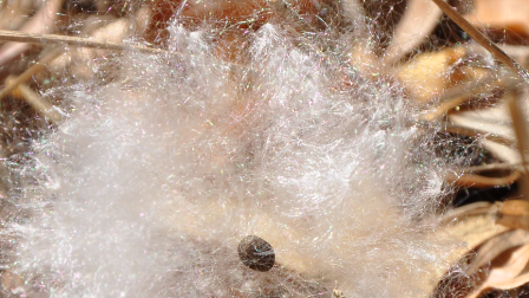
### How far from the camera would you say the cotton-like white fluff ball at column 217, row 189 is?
Approximately 5.1 inches.

